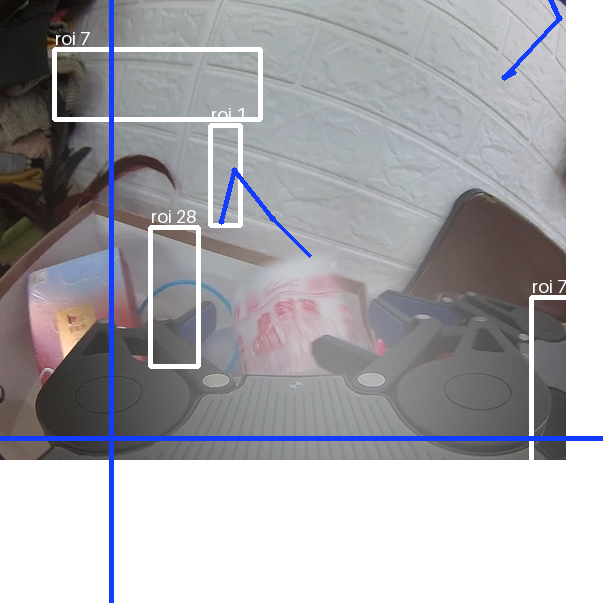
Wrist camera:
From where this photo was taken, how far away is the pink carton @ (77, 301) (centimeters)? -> ~14.8cm
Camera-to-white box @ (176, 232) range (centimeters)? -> ~23.3cm
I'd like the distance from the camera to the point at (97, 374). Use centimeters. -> ~5.1cm
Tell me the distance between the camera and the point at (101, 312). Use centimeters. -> ~15.2cm
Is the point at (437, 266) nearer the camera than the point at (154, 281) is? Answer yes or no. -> No
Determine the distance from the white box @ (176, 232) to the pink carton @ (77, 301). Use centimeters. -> ~11.5cm
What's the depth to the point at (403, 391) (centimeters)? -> ~5.4cm
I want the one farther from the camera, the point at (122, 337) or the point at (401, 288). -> The point at (401, 288)
